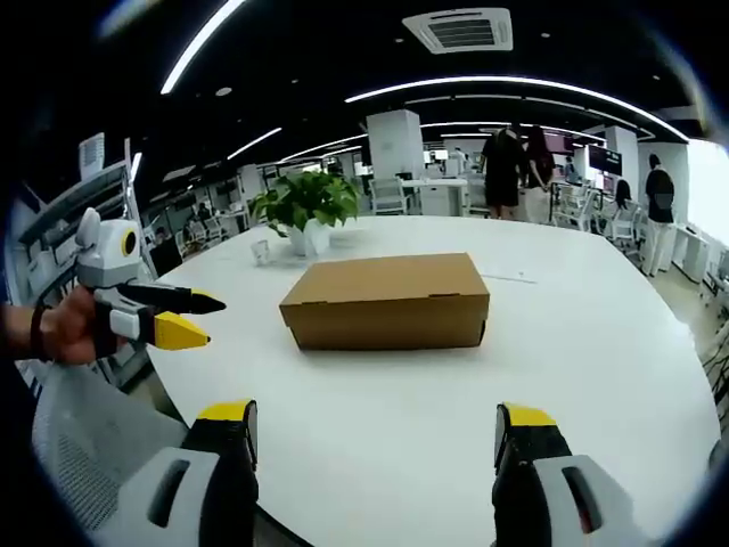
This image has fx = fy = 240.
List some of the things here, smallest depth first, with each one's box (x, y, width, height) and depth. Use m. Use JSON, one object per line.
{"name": "brown cardboard box", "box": [280, 253, 210, 97], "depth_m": 0.304}
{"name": "green potted plant", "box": [253, 172, 105, 83], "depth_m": 0.666}
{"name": "white office chair", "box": [467, 178, 22, 37], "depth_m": 2.784}
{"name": "white desk", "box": [402, 178, 66, 39], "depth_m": 2.915}
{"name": "white office chair", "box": [370, 178, 41, 36], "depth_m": 3.255}
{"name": "white office chair", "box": [190, 221, 16, 21], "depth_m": 4.247}
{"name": "white office chair", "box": [205, 218, 17, 22], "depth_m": 4.411}

